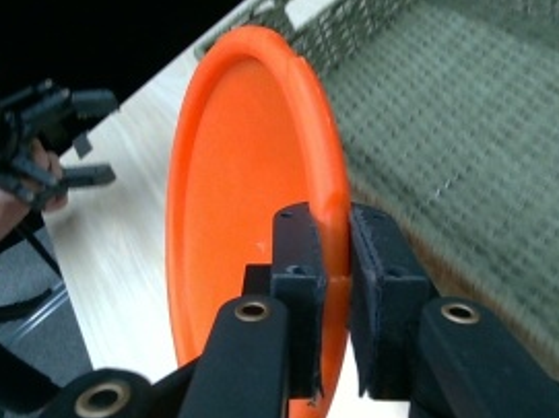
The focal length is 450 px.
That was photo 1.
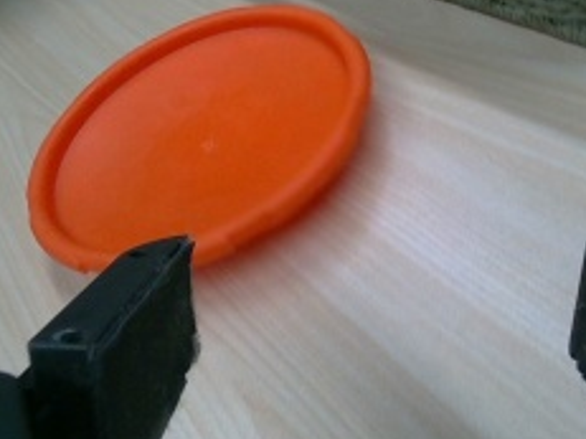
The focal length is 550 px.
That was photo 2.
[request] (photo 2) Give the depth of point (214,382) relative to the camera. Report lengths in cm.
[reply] About 17.7 centimetres
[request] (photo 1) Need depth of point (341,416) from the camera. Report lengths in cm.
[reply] About 29.5 centimetres
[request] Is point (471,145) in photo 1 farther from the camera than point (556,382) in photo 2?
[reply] Yes
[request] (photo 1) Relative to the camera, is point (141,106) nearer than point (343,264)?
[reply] No
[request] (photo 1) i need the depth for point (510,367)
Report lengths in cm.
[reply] About 5.5 centimetres
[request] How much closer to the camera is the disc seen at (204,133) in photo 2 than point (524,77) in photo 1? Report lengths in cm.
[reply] 11.5 centimetres
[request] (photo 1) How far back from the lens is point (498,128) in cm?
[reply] About 34.8 centimetres
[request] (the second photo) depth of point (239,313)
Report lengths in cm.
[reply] About 18.9 centimetres
